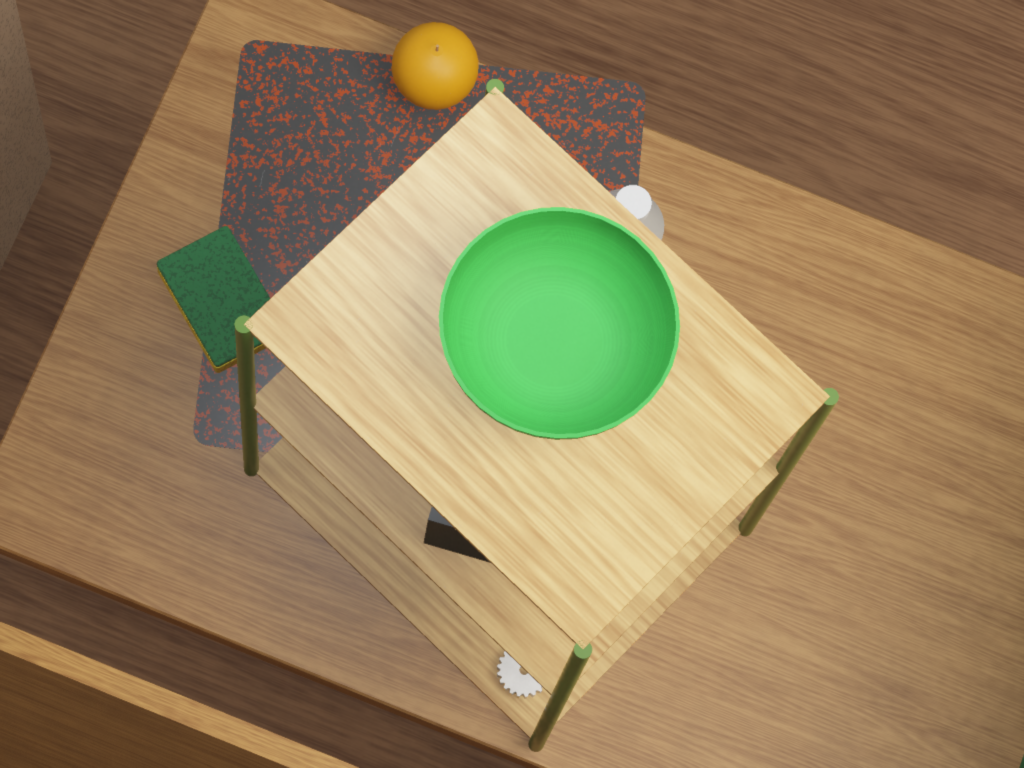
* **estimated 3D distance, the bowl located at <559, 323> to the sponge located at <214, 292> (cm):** 50
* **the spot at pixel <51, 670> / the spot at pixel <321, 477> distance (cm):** 36
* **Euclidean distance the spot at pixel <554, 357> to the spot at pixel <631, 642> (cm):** 45
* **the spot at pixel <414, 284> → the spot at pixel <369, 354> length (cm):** 6
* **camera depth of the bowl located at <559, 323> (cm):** 214
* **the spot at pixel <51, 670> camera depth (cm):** 225
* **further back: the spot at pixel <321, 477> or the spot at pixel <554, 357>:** spot at pixel <321, 477>
